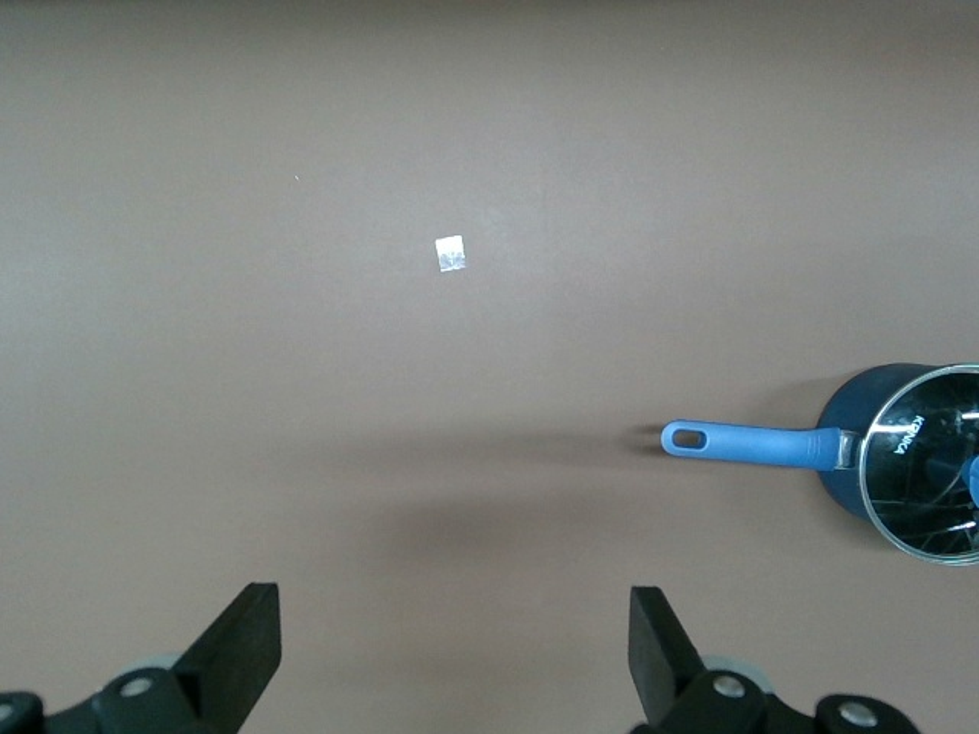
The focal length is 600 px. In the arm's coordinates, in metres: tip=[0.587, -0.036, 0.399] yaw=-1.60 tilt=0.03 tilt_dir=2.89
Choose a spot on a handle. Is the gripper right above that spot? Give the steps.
Handle: pixel (722, 442)
Spot straight below the gripper: (487, 387)
Offset right in the picture ≈ 0.191 m
Offset up in the picture ≈ -0.036 m
Picture right, in the arm's axes = (cos(yaw), sin(yaw)) = (cos(-1.60), sin(-1.60)) = (-0.029, -1.000)
Picture up, in the arm's axes = (-sin(yaw), cos(yaw)) = (1.000, -0.029)
Move = offset right × picture right + offset up × picture up = 0.191 × (-0.029, -1.000) + (-0.036) × (1.000, -0.029) = (-0.042, -0.190) m
Goal = tip + move = (0.587, -0.036) + (-0.042, -0.190) = (0.545, -0.226) m
Length of the move = √((-0.042)² + (-0.190)²) = 0.195 m
Lined up (within 0.02 m)? 0.195 ≥ 0.02, so no
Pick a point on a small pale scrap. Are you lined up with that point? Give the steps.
Small pale scrap: pixel (450, 251)
Spot straight below the gripper: (487, 387)
Offset right in the picture ≈ -0.032 m
Offset up in the picture ≈ 0.128 m
Picture right, in the arm's axes = (cos(yaw), sin(yaw)) = (cos(-1.60), sin(-1.60)) = (-0.029, -1.000)
Picture up, in the arm's axes = (-sin(yaw), cos(yaw)) = (1.000, -0.029)
Move = offset right × picture right + offset up × picture up = -0.032 × (-0.029, -1.000) + 0.128 × (1.000, -0.029) = (0.129, 0.028) m
Goal = tip + move = (0.587, -0.036) + (0.129, 0.028) = (0.716, -0.008) m
Length of the move = √(0.129² + 0.028²) = 0.132 m
Lined up (within 0.02 m)? 0.132 ≥ 0.02, so no
